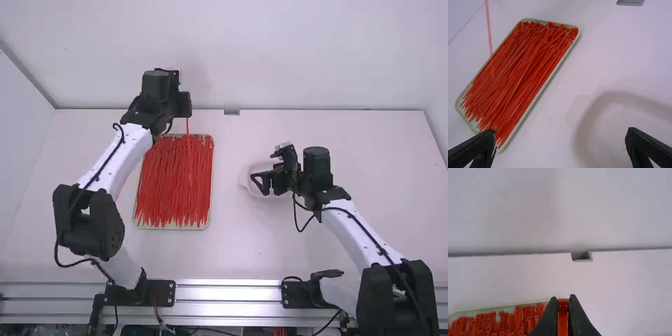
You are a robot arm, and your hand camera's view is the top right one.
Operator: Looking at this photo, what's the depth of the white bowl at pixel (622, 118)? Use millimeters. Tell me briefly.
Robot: The white bowl at pixel (622, 118) sits about 236 mm away.
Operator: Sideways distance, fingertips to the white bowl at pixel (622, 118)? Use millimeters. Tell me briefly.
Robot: Around 106 mm to the right.
